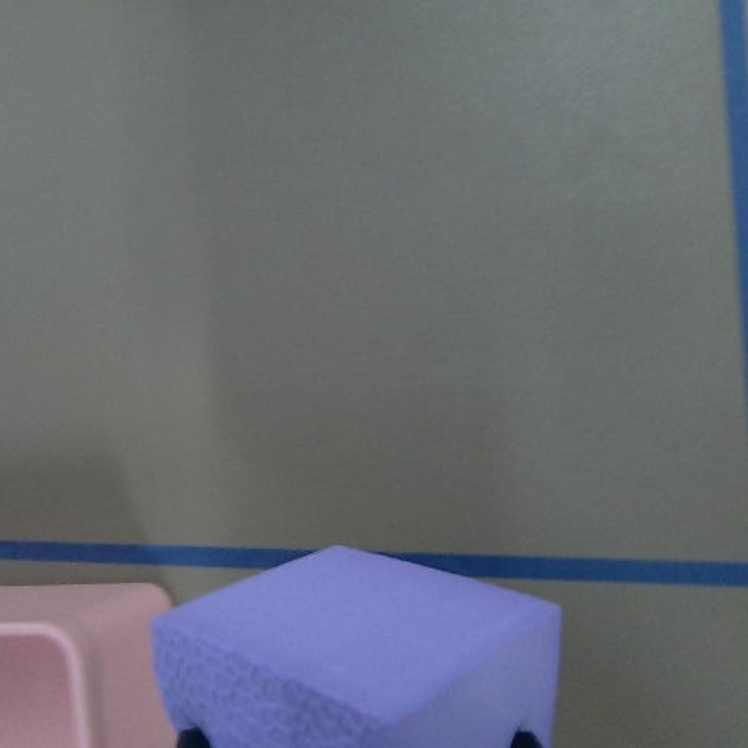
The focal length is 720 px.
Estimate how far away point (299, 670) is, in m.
0.129
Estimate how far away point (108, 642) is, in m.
0.287
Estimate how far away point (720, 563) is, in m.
0.289
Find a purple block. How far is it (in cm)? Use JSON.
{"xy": [345, 647], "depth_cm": 13.8}
